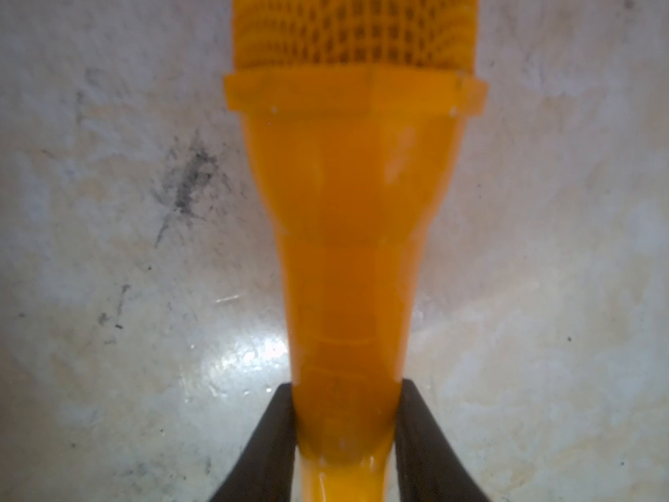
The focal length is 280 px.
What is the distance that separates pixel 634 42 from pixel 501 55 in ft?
0.144

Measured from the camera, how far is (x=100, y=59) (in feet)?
0.253

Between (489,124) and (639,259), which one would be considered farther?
(639,259)

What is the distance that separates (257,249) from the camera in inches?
3.80

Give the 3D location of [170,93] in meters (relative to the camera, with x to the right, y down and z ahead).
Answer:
(-0.047, -0.042, 0.081)

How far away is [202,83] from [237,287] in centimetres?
6.0

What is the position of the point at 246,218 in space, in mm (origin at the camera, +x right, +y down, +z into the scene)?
(-29, -10, 93)

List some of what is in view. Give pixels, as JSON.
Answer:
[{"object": "orange microphone", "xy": [347, 217]}]

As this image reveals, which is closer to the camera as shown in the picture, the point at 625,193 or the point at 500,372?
the point at 625,193

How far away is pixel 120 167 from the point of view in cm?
8.6

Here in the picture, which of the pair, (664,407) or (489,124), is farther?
(664,407)

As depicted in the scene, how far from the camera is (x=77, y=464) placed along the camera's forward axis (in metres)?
0.121

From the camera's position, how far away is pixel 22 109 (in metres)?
0.080

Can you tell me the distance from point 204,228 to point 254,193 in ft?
0.066

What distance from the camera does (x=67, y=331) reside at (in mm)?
102

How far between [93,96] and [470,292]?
13.5cm

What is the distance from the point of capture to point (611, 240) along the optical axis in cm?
10.6

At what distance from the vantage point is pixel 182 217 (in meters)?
0.092
